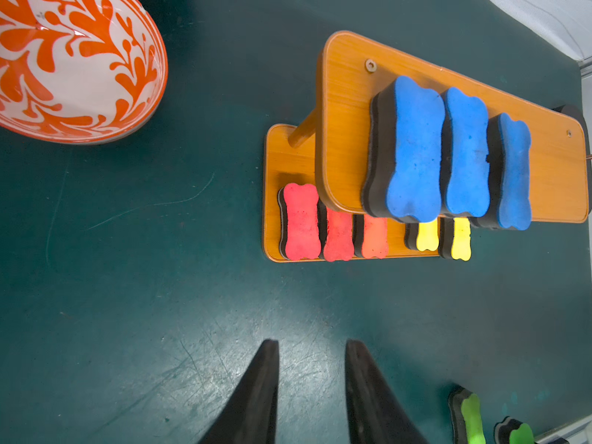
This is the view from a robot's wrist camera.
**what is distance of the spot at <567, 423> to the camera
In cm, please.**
about 44.0 cm

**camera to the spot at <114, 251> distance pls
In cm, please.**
about 21.7 cm

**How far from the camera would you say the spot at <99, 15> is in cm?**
about 18.8 cm

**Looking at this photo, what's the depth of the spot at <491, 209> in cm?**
about 14.7 cm

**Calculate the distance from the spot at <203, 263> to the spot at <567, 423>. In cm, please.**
about 70.4 cm

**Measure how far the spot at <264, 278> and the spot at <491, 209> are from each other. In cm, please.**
about 19.8 cm

